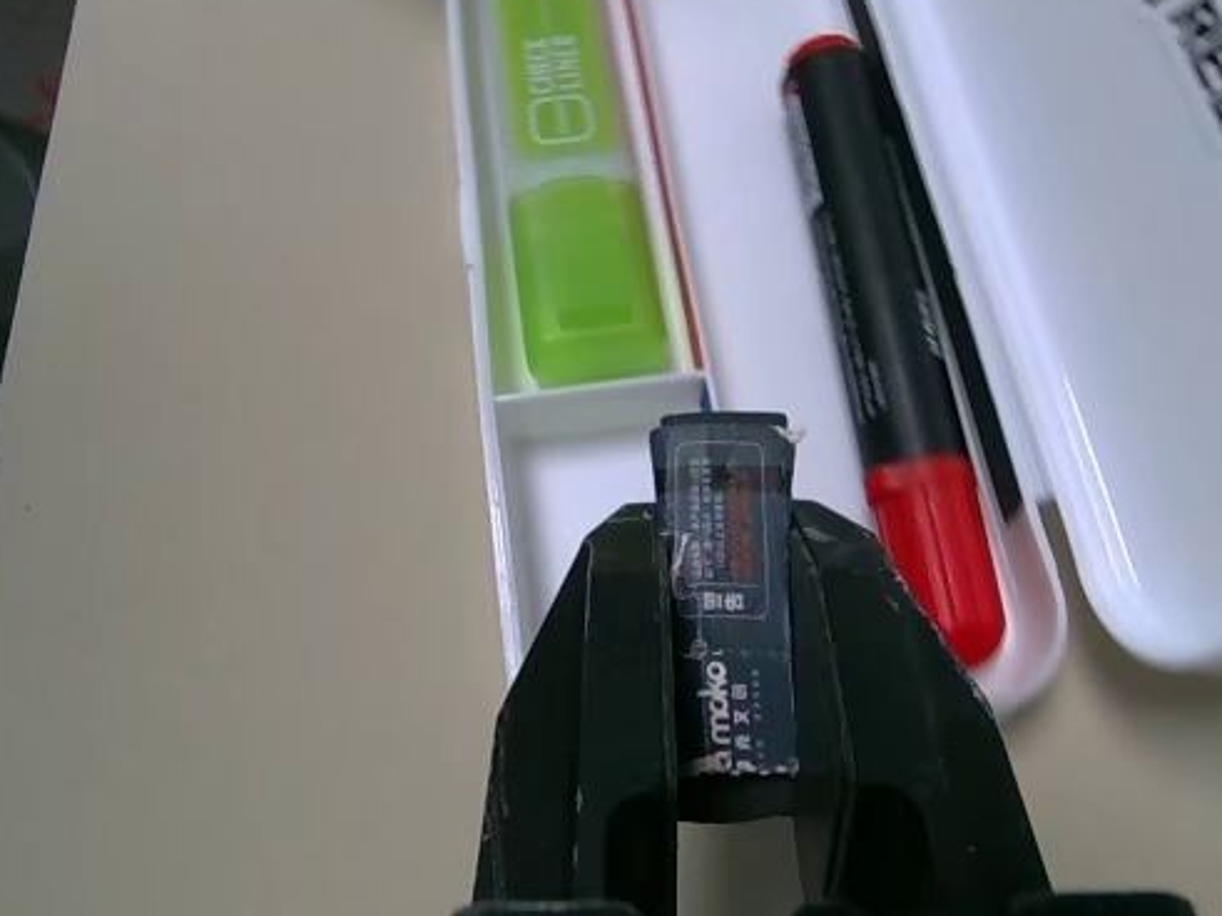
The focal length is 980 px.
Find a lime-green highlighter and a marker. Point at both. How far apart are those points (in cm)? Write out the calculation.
Lime-green highlighter: at (578, 222), depth: about 17.8 cm
Marker: at (922, 489), depth: about 15.7 cm
Offset across the image: about 7.4 cm
Depth offset = 17.8 - 15.7 = 2.1 cm
Straight-line distance = sqrt(offset across the image^2 + depth offset^2) = sqrt(7.4^2 + 2.1^2) = 7.7 cm
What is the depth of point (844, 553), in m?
0.104
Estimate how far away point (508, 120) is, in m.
0.189
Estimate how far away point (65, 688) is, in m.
0.157
